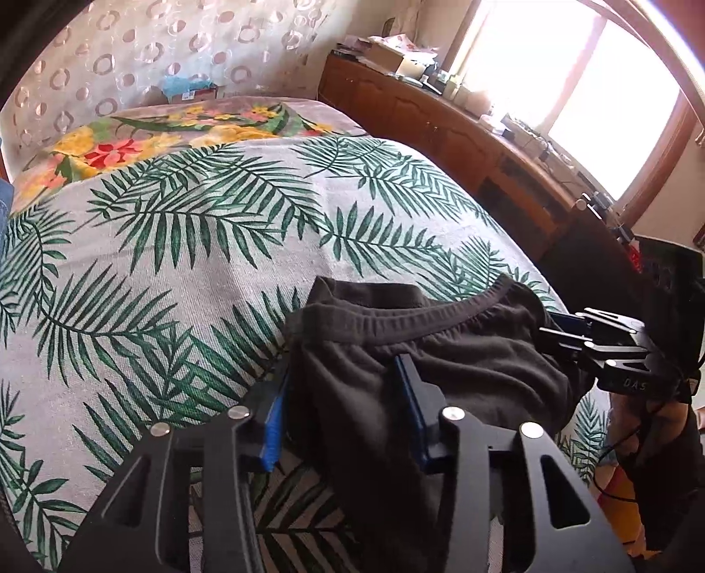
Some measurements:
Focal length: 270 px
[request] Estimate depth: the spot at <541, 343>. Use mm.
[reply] 162 mm or so.
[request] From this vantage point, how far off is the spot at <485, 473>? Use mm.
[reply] Its depth is about 50 mm.
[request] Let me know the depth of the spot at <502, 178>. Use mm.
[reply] The camera is 974 mm from the spot at <502, 178>.
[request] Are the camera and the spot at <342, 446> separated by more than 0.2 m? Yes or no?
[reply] No
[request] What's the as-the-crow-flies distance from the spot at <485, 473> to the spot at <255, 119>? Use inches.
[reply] Looks like 43.7 in.
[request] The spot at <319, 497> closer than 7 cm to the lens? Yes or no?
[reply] No
